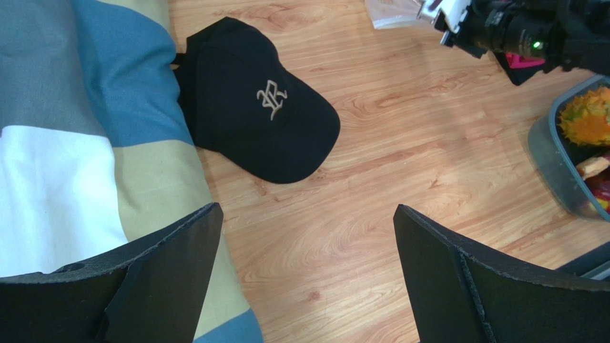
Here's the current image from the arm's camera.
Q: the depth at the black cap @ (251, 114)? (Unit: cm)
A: 39 cm
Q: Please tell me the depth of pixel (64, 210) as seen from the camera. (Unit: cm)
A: 23 cm
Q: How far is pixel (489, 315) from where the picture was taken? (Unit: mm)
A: 72 mm
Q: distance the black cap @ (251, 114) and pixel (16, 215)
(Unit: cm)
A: 24 cm
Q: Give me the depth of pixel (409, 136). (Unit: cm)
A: 52 cm
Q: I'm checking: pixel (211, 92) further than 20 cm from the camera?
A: Yes
